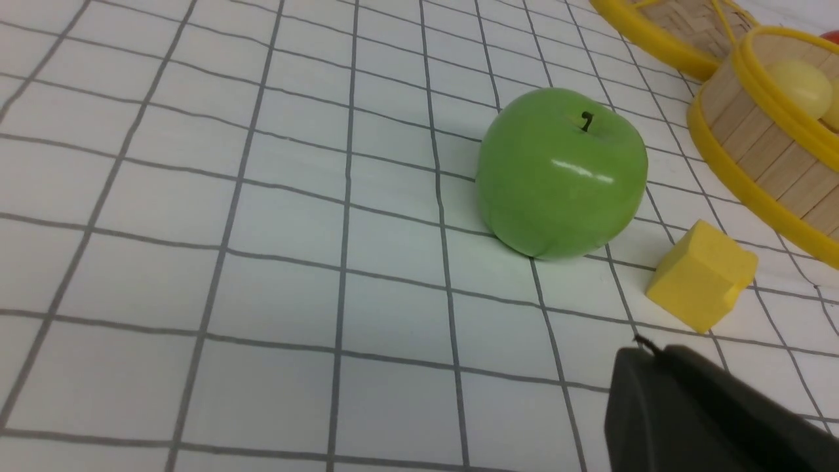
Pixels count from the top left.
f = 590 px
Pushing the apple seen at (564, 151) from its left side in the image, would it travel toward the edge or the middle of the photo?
the edge

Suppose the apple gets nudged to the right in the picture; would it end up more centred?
no

